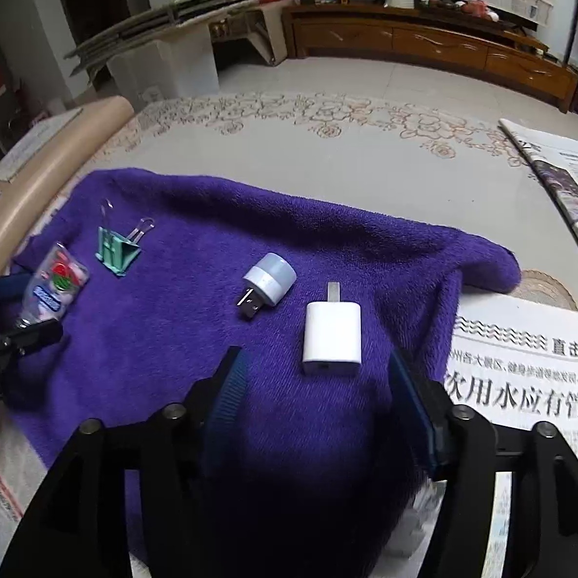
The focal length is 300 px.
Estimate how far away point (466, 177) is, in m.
0.221
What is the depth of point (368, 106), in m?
0.293
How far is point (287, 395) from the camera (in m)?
0.138
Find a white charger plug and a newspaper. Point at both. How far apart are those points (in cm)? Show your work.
White charger plug: pixel (332, 328), depth ≈ 12.8 cm
Newspaper: pixel (525, 363), depth ≈ 13.5 cm
Offset across the image ≈ 11.4 cm
Depth offset = 13.5 − 12.8 = 0.7 cm
Distance = √(offset across the image² + depth offset²) = √(11.4² + 0.7²) = 11.4 cm
